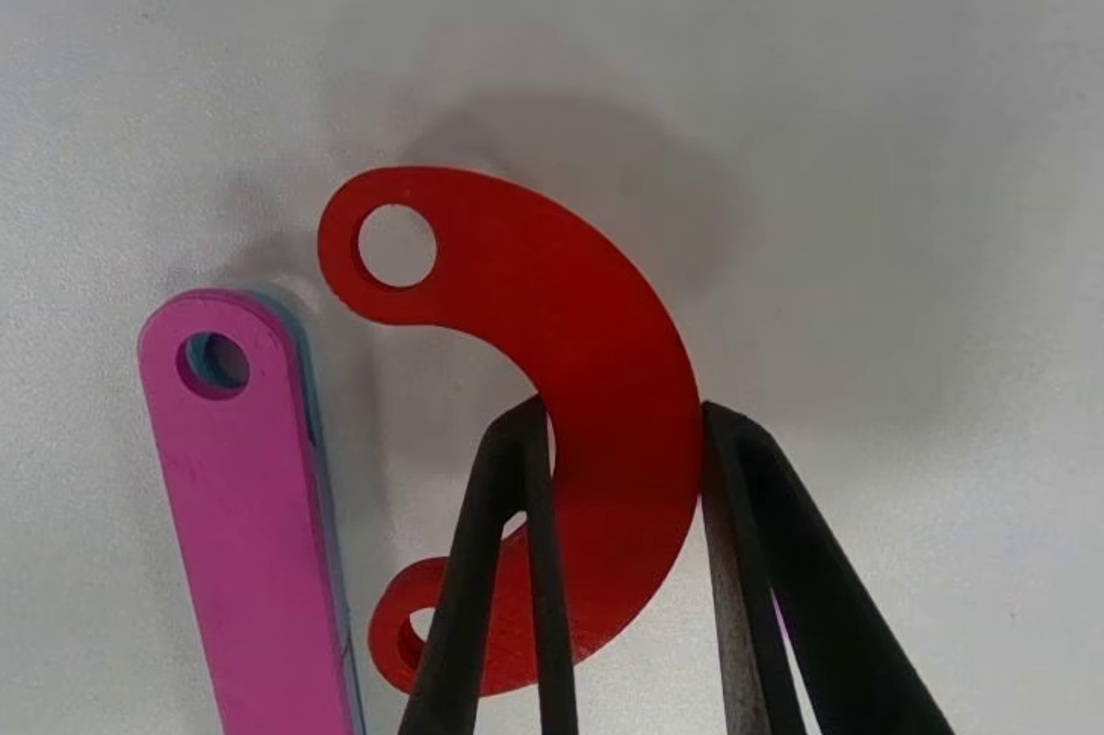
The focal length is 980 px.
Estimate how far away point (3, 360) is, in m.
0.14
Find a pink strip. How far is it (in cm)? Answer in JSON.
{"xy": [235, 449], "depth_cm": 13.3}
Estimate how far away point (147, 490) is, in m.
0.15
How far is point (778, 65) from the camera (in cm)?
12.0
